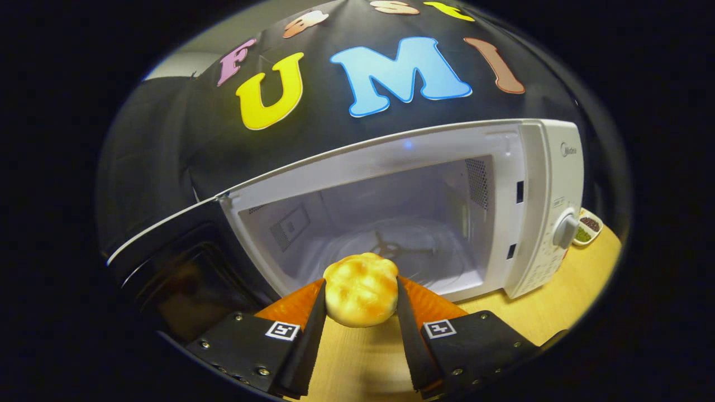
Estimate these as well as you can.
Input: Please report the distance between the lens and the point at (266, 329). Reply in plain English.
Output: Along the camera's viewing axis, the point at (266, 329) is 2.2 in out.
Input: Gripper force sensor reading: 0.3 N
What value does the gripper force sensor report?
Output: The gripper force sensor reports 0.3 N.
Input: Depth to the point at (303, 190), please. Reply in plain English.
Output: In this image, the depth of the point at (303, 190) is roughly 6.0 in.
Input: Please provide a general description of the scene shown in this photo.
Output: A two-jawed gripper holds a rounded, golden-yellow item resembling a bun in front of a white microwave with its door open. Behind the microwave is a dark covering decorated with large, colourful letters.
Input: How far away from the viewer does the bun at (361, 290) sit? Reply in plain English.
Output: The range from the camera to the bun at (361, 290) is 4.4 in.
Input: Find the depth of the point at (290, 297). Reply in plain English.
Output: The distance between the lens and the point at (290, 297) is 4.0 in.
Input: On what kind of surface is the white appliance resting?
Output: A light-coloured wooden tabletop.
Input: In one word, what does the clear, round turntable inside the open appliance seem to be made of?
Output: Glass
